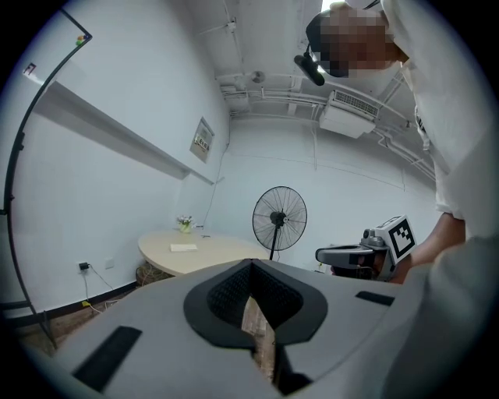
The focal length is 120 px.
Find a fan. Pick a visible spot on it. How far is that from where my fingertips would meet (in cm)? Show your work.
Where the fingertips would meet: at (257, 254), depth: about 11.0 cm
Fan: at (279, 213), depth: about 141.8 cm
Ahead = object depth - fingertip depth = 141.8 - 11.0 = 130.8 cm
Right of the fingertips: about 36.0 cm
Down from the fingertips: about 11.8 cm
Distance = sqrt(ahead^2 + right^2 + down^2) = sqrt(130.8^2 + 36.0^2 + 11.8^2) = 136.2 cm
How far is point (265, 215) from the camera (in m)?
1.462
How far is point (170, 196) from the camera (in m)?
1.324
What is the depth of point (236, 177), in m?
2.132
